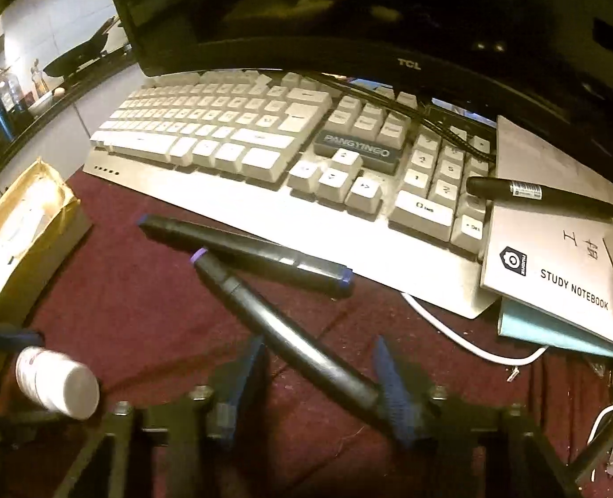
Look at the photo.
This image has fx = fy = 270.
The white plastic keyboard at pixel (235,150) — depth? 6.8 inches
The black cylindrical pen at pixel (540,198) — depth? 4.4 inches
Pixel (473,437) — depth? 2.0 inches
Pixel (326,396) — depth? 4.2 inches
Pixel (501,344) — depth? 4.4 inches
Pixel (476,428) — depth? 2.2 inches
